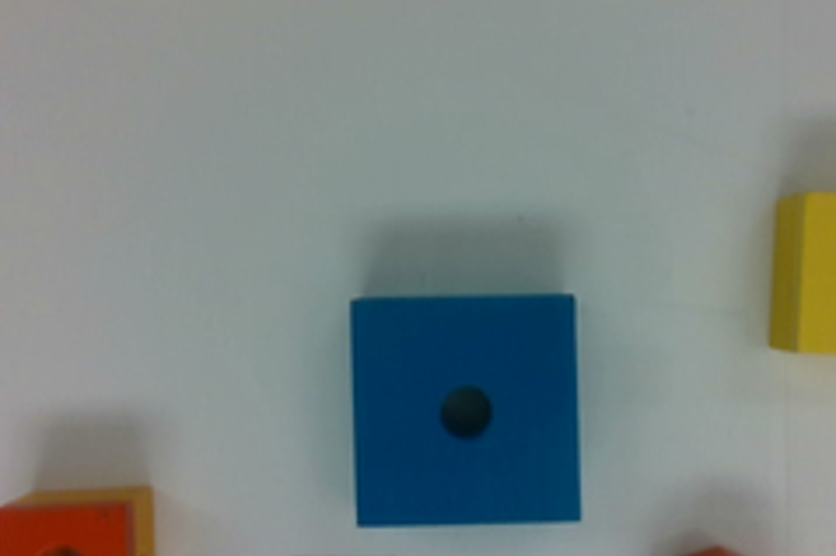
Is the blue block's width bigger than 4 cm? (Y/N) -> Y
